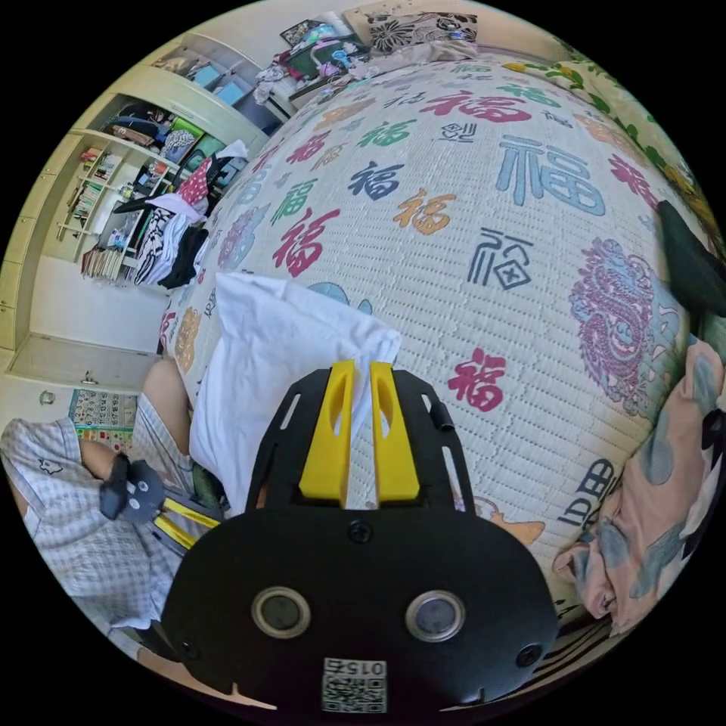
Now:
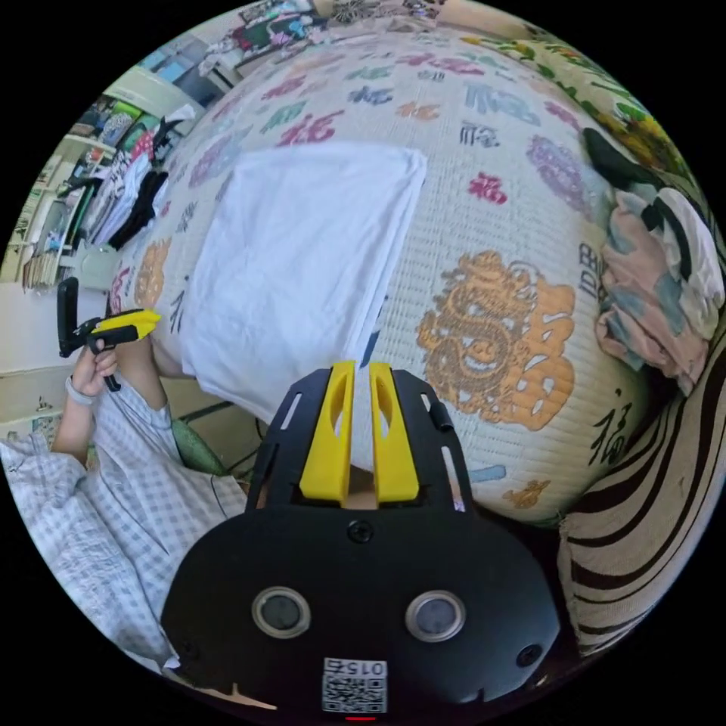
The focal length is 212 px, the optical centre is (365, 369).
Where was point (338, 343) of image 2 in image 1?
hidden
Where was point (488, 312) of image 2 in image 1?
hidden
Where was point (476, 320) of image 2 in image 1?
hidden
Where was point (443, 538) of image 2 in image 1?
on the gripper
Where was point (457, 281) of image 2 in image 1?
hidden
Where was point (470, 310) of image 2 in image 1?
hidden
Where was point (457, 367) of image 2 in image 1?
hidden
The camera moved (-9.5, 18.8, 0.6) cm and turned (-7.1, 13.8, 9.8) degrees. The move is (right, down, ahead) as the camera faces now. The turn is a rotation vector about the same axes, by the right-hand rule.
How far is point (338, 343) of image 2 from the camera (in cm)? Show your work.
In image 1: hidden, so can't triangulate
Estimated depth ≈ 22.2 cm
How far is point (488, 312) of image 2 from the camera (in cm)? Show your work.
In image 1: hidden, so can't triangulate
Estimated depth ≈ 18.8 cm
